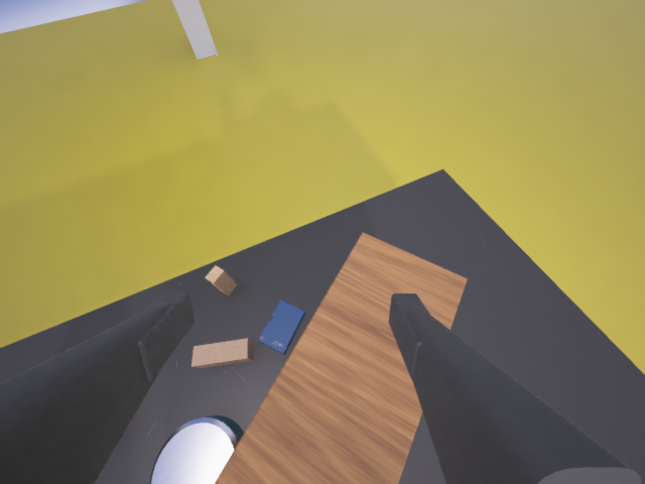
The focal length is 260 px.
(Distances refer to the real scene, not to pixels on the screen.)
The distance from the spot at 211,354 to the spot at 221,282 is 0.083 metres.
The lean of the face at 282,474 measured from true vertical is 90°.
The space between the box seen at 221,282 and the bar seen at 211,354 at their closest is 0.065 metres.
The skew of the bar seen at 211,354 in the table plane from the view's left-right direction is 8°.
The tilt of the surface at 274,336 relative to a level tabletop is 0°.
